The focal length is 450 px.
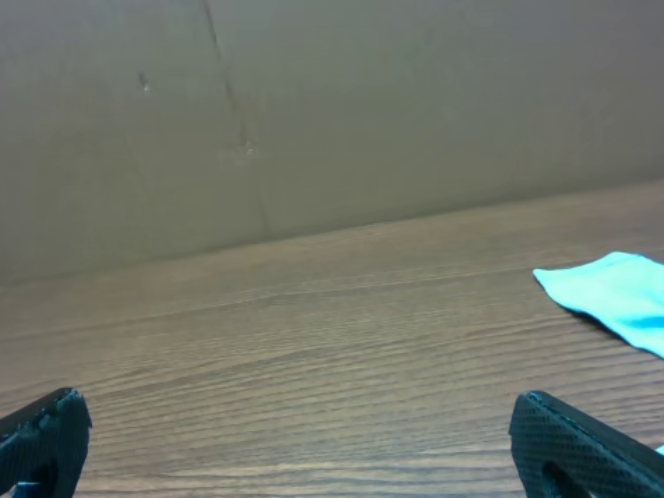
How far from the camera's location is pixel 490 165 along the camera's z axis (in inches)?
23.95

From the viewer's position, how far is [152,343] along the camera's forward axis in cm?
46.4

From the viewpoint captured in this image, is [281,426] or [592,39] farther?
[592,39]

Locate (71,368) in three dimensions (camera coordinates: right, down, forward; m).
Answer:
(-0.268, 0.124, 0.446)

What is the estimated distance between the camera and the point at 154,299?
0.55m

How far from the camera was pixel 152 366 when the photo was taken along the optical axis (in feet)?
1.41

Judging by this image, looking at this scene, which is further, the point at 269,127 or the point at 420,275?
the point at 269,127

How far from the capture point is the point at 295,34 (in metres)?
0.53

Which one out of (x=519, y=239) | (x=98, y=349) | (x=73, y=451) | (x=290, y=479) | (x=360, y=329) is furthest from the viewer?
(x=519, y=239)

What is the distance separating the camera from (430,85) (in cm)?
56.0

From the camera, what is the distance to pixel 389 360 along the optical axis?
1.257ft

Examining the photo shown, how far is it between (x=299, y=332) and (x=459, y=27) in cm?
39.3

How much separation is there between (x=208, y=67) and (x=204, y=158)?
0.11 meters

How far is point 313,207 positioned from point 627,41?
1.379ft

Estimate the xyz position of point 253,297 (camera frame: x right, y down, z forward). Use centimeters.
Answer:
(-9.1, 5.6, 51.5)

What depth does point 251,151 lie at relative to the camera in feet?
1.93

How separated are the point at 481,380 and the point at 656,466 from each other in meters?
0.30

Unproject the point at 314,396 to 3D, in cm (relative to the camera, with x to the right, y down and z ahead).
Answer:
(-1.4, 11.7, 35.8)

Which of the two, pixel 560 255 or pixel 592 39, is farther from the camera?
pixel 592 39

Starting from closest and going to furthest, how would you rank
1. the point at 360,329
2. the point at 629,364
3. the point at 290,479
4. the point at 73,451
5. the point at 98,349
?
the point at 73,451 → the point at 290,479 → the point at 629,364 → the point at 360,329 → the point at 98,349

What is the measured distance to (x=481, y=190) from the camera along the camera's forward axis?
0.62 m

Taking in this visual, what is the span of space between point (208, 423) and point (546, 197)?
0.51 metres

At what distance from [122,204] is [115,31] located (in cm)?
22.3
